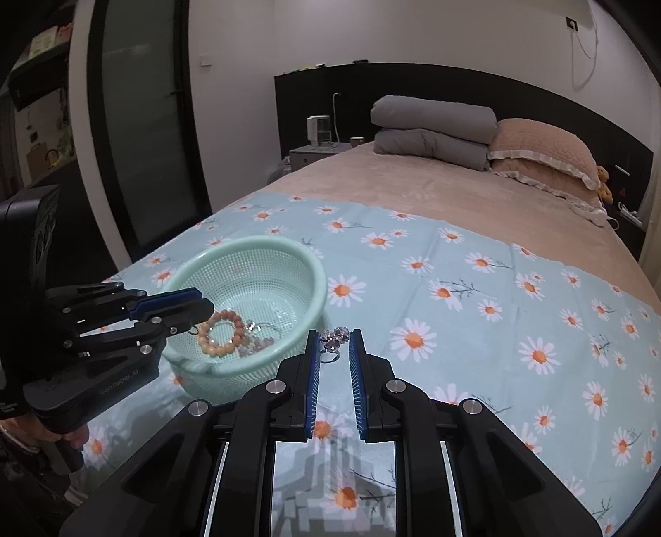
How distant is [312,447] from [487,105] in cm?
175.7

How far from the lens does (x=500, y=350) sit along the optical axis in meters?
0.259

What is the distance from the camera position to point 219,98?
1375 millimetres

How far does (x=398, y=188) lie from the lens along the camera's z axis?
29.23 inches

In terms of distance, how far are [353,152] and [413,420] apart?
1316mm

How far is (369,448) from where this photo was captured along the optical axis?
193mm

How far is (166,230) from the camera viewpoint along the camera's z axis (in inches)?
56.86

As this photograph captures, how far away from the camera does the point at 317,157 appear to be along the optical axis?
1.526 m

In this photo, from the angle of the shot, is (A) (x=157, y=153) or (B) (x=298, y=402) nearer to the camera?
(B) (x=298, y=402)

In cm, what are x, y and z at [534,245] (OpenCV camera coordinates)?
(48.4, -6.9, 45.6)

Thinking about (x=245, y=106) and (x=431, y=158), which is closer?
(x=431, y=158)

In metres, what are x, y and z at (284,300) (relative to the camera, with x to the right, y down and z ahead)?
(-0.064, 0.036, 0.352)

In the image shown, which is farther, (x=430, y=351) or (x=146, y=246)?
(x=146, y=246)

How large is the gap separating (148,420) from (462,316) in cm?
41.8

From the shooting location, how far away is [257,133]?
5.972 ft

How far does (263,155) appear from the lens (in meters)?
1.965

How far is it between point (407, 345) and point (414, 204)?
46.0 cm

